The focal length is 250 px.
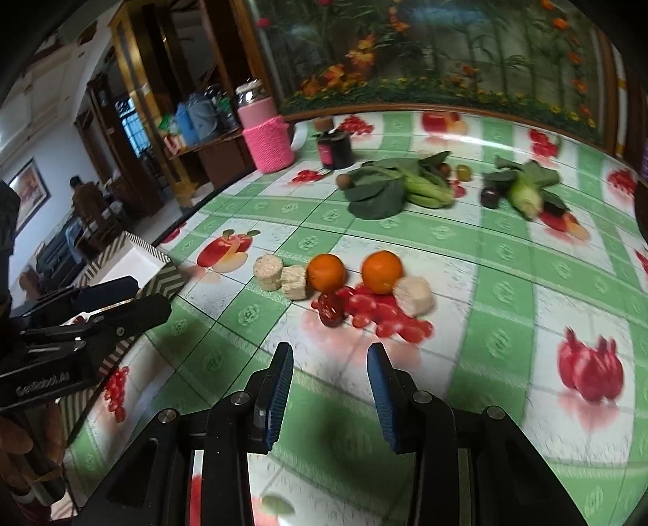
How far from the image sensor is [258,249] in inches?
10.63

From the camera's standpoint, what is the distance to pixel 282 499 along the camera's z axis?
0.346 ft

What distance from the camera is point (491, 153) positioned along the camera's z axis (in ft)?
1.031

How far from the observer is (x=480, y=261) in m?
0.191

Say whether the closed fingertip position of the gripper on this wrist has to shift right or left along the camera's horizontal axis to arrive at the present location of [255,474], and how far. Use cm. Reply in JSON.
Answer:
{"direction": "left", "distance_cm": 4.5}

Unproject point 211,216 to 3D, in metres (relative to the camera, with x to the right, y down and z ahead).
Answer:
(-0.192, -0.119, 0.373)

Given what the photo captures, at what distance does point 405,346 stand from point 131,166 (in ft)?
12.943

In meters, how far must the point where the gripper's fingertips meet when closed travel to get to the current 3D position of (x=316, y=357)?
0.042

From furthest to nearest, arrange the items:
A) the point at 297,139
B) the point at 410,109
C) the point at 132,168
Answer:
the point at 132,168 → the point at 410,109 → the point at 297,139

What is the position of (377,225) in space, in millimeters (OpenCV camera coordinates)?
(54, -66, 254)

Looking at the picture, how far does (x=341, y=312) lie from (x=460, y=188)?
24.5cm

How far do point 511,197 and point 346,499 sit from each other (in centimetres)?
33.2

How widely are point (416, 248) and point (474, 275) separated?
6.0 cm

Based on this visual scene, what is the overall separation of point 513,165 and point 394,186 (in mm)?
179

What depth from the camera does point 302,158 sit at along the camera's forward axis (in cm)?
46.7

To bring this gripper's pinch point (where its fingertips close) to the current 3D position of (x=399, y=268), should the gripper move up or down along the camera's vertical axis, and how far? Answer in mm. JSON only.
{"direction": "up", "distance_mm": 50}

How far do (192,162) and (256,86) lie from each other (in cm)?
180.8

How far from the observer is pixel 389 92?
88.1cm

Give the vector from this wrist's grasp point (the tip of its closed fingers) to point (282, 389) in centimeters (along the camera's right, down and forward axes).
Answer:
(-1.8, 0.3, -3.9)

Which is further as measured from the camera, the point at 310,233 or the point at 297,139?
the point at 297,139

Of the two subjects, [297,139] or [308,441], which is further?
[297,139]

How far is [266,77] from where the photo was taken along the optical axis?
3.200 feet

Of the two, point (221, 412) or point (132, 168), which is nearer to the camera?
point (221, 412)

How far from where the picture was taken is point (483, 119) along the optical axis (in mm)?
296

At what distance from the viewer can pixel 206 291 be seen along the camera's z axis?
24.3cm

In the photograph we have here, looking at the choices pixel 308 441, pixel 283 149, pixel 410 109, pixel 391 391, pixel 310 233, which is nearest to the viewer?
pixel 391 391

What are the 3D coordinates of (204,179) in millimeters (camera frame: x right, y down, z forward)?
(-1045, -932, 1818)
